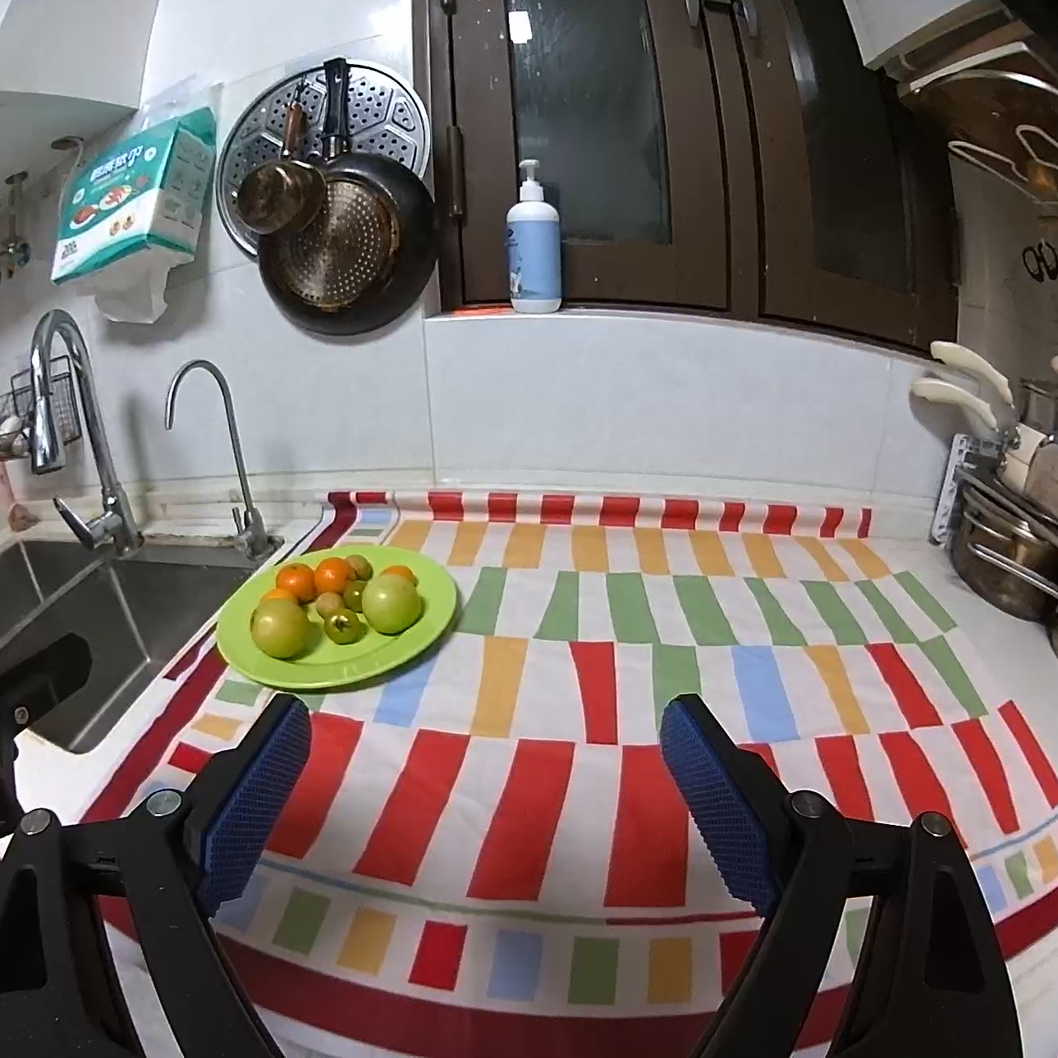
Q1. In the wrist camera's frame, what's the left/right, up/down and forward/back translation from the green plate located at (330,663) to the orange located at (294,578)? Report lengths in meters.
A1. 0.057 metres to the left, 0.064 metres up, 0.070 metres forward.

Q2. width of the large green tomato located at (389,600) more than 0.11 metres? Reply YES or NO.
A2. NO.

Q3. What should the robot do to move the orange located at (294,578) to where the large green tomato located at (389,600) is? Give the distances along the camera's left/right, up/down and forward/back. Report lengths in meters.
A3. 0.101 metres to the right, 0.015 metres down, 0.049 metres back.

